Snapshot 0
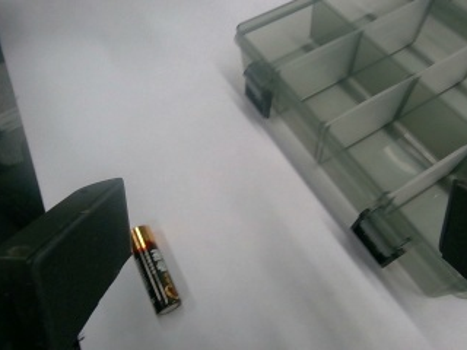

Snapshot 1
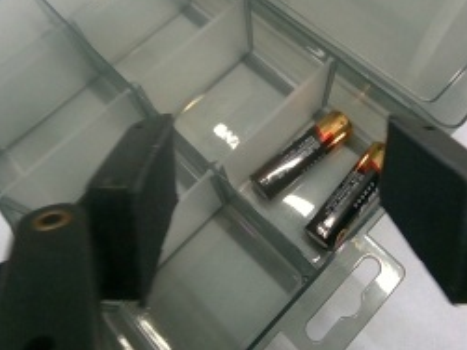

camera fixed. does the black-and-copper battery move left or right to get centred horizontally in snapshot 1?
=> left
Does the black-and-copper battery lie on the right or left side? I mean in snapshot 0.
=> left
